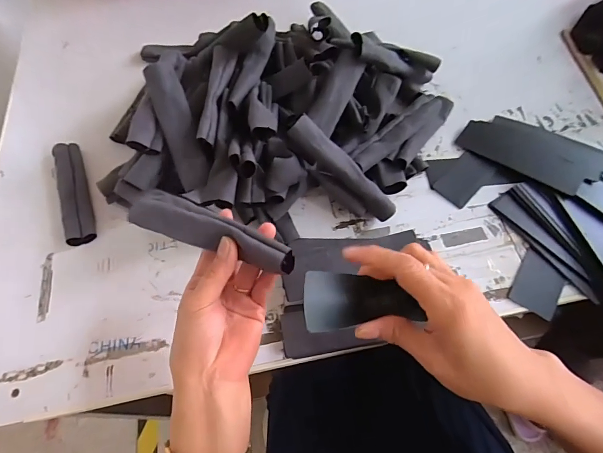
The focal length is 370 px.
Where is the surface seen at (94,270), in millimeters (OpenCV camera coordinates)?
(-239, 50, 428)

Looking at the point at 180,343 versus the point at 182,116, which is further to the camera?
the point at 182,116

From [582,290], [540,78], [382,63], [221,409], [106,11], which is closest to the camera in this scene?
[221,409]

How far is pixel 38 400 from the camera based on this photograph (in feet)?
1.20

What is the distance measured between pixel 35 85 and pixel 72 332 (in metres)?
0.39

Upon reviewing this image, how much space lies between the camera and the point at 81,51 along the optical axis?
0.59 m

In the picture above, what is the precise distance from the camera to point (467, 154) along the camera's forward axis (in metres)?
0.48

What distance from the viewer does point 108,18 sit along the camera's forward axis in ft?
2.10

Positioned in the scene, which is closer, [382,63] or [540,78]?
[382,63]

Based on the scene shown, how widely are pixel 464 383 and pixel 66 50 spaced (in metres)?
0.71

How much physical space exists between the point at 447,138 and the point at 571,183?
15.2 cm

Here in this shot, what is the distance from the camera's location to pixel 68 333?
396 mm

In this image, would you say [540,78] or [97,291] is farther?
[540,78]

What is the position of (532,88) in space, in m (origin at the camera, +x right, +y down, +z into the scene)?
(0.333, -0.198, 0.535)

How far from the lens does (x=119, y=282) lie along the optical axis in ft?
1.38

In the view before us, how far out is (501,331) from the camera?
254mm

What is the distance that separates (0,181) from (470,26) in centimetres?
79.7

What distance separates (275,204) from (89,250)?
0.23m

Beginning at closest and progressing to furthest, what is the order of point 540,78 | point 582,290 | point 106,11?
point 582,290 → point 540,78 → point 106,11

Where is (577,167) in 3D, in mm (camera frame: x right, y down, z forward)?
(336, -71, 452)

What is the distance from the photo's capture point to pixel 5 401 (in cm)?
36.4

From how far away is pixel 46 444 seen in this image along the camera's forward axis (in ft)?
3.39

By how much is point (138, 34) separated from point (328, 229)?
1.626 ft
